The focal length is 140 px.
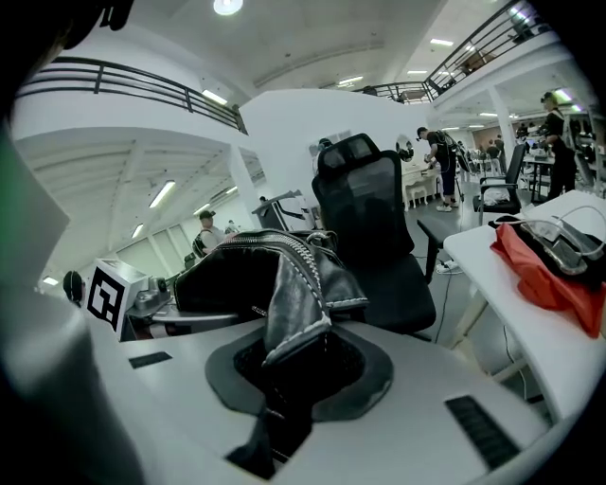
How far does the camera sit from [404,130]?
7.299ft

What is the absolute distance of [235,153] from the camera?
226.8 cm

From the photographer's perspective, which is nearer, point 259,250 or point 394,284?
point 259,250

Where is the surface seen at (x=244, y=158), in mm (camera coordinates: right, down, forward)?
(-1425, -2013, 3004)

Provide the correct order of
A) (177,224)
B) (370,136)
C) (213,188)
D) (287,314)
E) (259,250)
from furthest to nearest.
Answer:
(177,224) → (213,188) → (370,136) → (259,250) → (287,314)

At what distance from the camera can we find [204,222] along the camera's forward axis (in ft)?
6.622

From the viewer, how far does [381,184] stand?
0.677 m

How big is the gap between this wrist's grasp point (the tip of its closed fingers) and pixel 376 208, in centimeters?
76.3

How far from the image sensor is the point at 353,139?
0.652 meters

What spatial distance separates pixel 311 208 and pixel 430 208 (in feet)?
7.920

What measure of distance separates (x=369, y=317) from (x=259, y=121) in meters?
3.964

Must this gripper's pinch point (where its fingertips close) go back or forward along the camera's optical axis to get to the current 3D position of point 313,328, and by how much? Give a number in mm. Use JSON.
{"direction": "back", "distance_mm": 31}

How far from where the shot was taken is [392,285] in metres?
0.563

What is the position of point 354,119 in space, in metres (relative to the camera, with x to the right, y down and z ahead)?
(1.039, -2.534, 2.329)

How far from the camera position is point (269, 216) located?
81.99 inches

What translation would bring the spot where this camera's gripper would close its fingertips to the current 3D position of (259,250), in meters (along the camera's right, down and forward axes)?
(-0.028, -0.047, 0.003)

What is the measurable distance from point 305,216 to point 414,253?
1724mm

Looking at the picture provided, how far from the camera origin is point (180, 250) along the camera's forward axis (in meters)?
4.898

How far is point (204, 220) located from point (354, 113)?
3533mm

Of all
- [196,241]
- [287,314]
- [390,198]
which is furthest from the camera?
[196,241]

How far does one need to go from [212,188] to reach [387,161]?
526.8cm

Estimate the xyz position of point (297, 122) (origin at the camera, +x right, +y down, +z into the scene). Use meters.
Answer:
(-0.137, -2.553, 2.524)

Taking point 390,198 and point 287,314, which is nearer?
point 287,314

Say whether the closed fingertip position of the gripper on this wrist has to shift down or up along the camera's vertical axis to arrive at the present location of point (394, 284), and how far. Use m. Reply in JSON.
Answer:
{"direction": "down", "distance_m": 0.134}

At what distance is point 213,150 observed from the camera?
7.472 feet

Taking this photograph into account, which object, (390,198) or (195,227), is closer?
(390,198)

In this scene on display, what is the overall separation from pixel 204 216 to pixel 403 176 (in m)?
3.839
